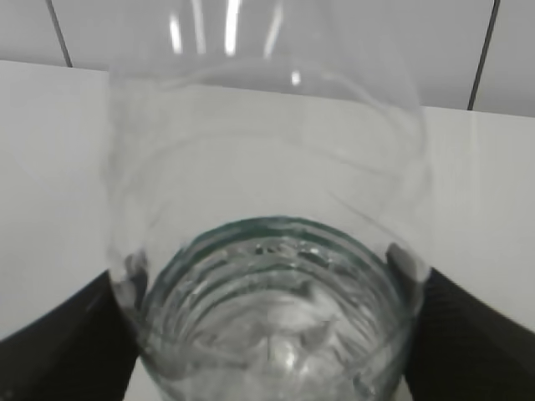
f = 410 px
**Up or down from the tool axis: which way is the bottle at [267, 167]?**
down

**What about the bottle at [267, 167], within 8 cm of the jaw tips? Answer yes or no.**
no

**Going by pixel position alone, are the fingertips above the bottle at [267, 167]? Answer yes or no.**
no

